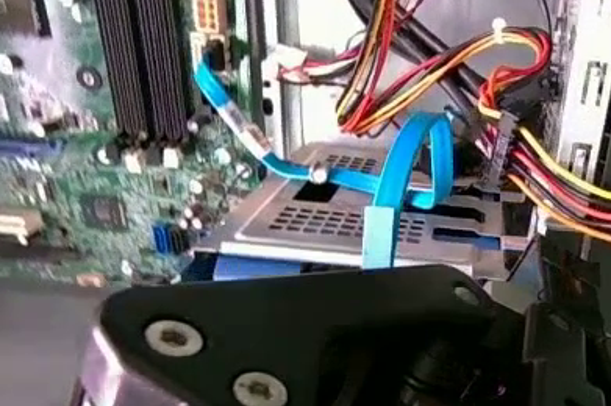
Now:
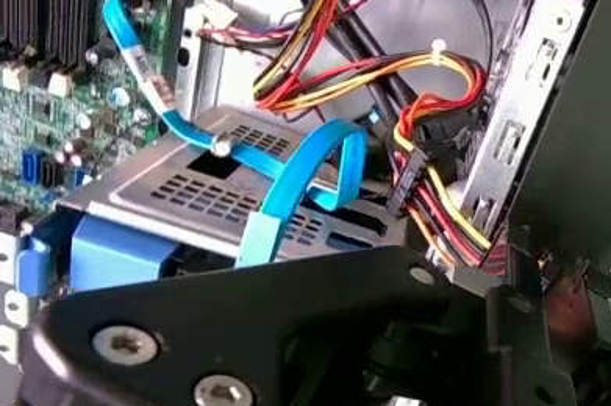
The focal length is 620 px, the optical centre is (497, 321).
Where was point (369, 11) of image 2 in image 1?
[425, 12]
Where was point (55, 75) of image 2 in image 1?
[167, 150]
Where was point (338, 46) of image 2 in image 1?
[404, 53]
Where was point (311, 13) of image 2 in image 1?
[374, 28]
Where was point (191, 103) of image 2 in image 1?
[282, 147]
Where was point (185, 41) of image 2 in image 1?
[266, 91]
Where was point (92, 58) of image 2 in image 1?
[193, 127]
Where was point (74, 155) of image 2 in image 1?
[194, 219]
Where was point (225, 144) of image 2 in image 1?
[322, 171]
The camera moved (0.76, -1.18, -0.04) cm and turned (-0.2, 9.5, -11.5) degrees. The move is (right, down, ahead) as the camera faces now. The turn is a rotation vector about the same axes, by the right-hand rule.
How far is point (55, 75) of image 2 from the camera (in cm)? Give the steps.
In image 1: (167, 150)
Lens distortion: too large to triangulate
Depth by eye ≈ 28.0 cm
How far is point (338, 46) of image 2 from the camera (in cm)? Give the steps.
In image 1: (404, 53)
Lens distortion: small
Without the rotation = (404, 53) rotated by (0.2, -9.5, 11.5) degrees = (354, 18)
Parallax in y = 18 - 46 = -28 px
Pixels from centre = 18 - 321 = -303 px
Depth = (focal length * move down - pixels from centre * move ahead) / parallax = (620 * (-1.18) - (-303) * (-0.04)) / (-28) = (-731.6 - 12.12) / (-28) = -743.72 / (-28) = 26.6 cm
